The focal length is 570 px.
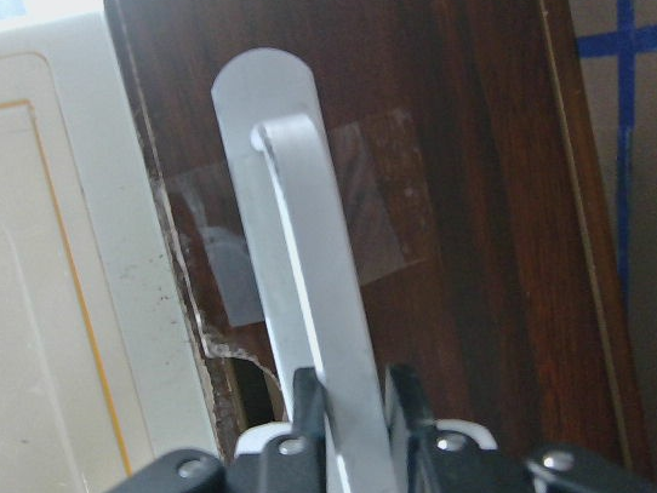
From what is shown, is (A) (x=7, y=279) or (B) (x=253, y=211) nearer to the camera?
(B) (x=253, y=211)

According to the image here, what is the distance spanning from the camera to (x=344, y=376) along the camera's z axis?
0.141 metres

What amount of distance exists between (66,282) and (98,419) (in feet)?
0.203

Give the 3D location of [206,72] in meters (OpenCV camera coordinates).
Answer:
(-0.052, -0.074, 0.241)

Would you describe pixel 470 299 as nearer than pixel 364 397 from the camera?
No

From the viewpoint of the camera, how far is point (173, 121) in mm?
240

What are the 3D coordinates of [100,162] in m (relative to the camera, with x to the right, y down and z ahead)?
(-0.097, -0.036, 0.240)

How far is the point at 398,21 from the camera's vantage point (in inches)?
10.03

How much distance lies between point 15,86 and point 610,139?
10.27 inches

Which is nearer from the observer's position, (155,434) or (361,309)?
(361,309)

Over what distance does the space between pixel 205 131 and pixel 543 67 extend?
0.520ft

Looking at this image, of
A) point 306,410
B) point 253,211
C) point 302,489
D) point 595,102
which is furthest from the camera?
point 595,102

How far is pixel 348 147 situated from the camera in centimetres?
25.3

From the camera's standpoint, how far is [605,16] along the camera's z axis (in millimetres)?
246

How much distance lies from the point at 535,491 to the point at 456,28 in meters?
0.213

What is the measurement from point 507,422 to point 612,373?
0.059 metres

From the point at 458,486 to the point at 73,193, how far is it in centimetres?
20.4

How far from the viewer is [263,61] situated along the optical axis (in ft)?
0.523

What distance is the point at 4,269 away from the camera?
0.236 meters

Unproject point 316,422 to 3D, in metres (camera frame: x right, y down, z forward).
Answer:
(-0.002, 0.038, 0.122)

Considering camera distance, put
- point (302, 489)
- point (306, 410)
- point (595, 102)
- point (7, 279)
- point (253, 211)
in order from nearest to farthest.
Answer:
point (302, 489)
point (306, 410)
point (253, 211)
point (7, 279)
point (595, 102)

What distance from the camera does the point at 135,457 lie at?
0.816 ft

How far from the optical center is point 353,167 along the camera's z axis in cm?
25.4
